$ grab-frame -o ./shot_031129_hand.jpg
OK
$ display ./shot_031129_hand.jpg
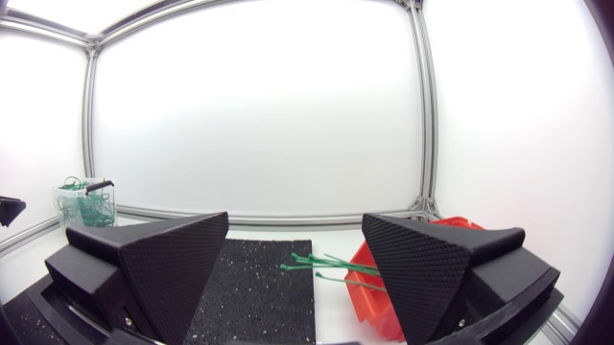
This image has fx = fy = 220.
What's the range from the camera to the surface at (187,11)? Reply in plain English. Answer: In this image, the depth of the surface at (187,11) is roughly 0.570 m.
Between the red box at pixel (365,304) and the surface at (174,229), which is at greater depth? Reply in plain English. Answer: Between the red box at pixel (365,304) and the surface at (174,229), the more distant from the lens is the red box at pixel (365,304).
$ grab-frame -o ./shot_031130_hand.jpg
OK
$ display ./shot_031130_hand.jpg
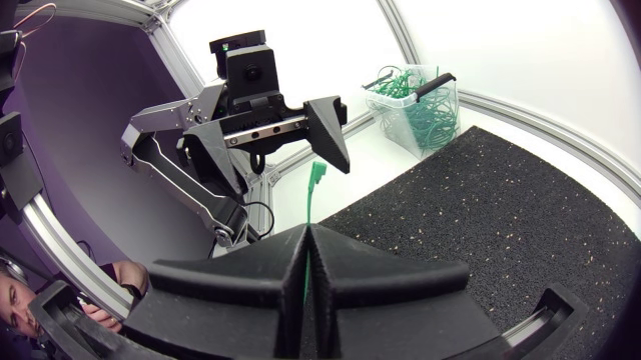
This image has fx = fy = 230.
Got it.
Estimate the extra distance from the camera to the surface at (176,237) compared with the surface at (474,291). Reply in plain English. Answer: The camera's distance to the surface at (176,237) is greater than its distance to the surface at (474,291) by 1.392 m.
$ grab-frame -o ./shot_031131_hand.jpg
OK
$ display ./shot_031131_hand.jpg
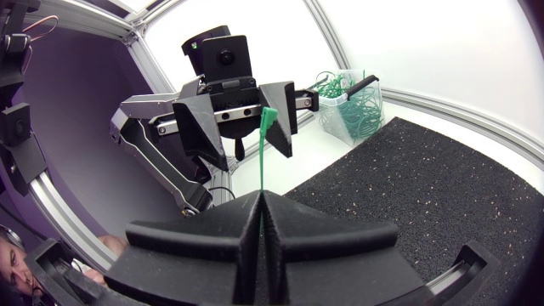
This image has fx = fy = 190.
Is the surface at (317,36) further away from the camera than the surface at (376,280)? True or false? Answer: true
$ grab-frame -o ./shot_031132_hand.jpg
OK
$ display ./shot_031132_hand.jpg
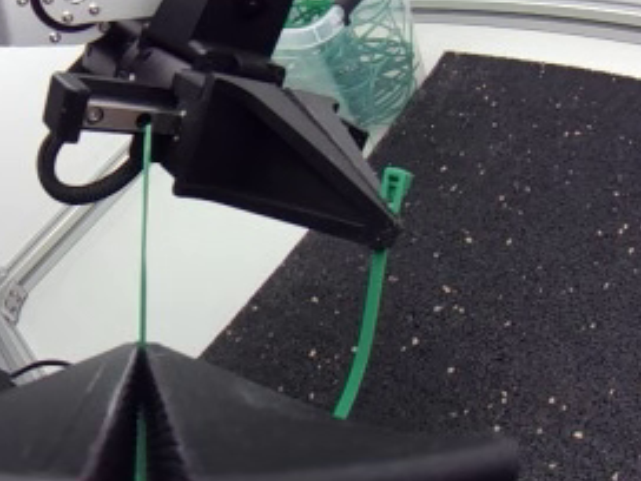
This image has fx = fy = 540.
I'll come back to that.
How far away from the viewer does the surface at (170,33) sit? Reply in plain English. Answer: The scene depth at the surface at (170,33) is 0.216 m.
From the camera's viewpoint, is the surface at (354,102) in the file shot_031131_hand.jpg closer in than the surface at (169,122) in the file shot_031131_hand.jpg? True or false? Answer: false
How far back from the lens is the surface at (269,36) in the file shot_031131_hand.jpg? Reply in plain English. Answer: Seen from the camera, the surface at (269,36) in the file shot_031131_hand.jpg lies at a depth of 0.715 m.
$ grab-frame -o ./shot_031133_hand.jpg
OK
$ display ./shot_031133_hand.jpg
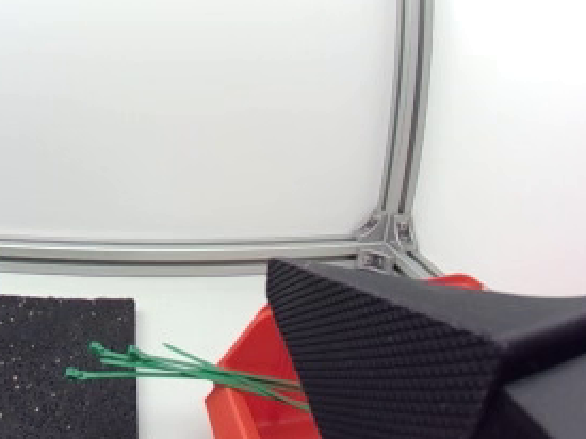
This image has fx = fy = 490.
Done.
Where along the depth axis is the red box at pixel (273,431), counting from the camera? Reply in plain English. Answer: Looking through the camera, the red box at pixel (273,431) is about 0.385 m away.
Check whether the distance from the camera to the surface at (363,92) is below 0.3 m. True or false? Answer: false
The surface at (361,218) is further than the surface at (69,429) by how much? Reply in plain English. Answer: The range offset of the surface at (361,218) beyond the surface at (69,429) is 0.408 m.
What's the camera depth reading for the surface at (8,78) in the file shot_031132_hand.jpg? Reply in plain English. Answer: The surface at (8,78) in the file shot_031132_hand.jpg is at a depth of 0.602 m.
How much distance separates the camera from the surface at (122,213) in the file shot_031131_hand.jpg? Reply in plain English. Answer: From the lens, the surface at (122,213) in the file shot_031131_hand.jpg is about 1.247 m away.
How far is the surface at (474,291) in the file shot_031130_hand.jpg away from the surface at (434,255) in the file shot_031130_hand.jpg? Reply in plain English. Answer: As the crow flies, the surface at (474,291) in the file shot_031130_hand.jpg to the surface at (434,255) in the file shot_031130_hand.jpg is 0.093 m.
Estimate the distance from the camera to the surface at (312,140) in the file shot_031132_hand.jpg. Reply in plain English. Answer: The camera sees the surface at (312,140) in the file shot_031132_hand.jpg at a depth of 0.182 m.
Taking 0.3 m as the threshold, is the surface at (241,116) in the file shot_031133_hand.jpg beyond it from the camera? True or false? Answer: true
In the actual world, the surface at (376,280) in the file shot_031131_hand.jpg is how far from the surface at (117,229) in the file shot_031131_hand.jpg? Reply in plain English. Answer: From the surface at (376,280) in the file shot_031131_hand.jpg to the surface at (117,229) in the file shot_031131_hand.jpg it is 1.715 m.
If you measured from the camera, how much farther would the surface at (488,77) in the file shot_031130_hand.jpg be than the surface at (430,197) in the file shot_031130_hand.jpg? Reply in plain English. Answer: How much farther the surface at (488,77) in the file shot_031130_hand.jpg is than the surface at (430,197) in the file shot_031130_hand.jpg from the camera: 0.059 m.
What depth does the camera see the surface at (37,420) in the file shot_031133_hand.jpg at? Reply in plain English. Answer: The scene depth at the surface at (37,420) in the file shot_031133_hand.jpg is 0.327 m.
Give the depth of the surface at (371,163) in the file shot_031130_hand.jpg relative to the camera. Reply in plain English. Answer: The surface at (371,163) in the file shot_031130_hand.jpg sits 0.603 m from the camera.
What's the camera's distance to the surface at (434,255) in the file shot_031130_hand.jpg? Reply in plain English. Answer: From the lens, the surface at (434,255) in the file shot_031130_hand.jpg is about 0.296 m away.
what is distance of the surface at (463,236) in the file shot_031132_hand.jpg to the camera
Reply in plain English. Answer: The surface at (463,236) in the file shot_031132_hand.jpg lies at roughly 0.454 m from the camera.
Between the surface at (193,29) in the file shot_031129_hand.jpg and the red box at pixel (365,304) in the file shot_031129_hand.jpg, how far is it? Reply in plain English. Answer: Between the red box at pixel (365,304) in the file shot_031129_hand.jpg and the surface at (193,29) in the file shot_031129_hand.jpg, the distance is 0.854 m.
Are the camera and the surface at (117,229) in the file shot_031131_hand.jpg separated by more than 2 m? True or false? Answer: false
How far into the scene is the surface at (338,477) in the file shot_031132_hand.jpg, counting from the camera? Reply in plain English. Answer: The distance from the camera to the surface at (338,477) in the file shot_031132_hand.jpg is 0.043 m.
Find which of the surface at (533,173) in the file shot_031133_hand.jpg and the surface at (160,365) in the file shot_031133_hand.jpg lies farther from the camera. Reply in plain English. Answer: Depth comparison of the surface at (533,173) in the file shot_031133_hand.jpg and the surface at (160,365) in the file shot_031133_hand.jpg: the farther is the surface at (533,173) in the file shot_031133_hand.jpg.
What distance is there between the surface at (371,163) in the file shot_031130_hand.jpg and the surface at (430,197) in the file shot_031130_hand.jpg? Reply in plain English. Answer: The surface at (371,163) in the file shot_031130_hand.jpg and the surface at (430,197) in the file shot_031130_hand.jpg sit about 0.232 m from each other.
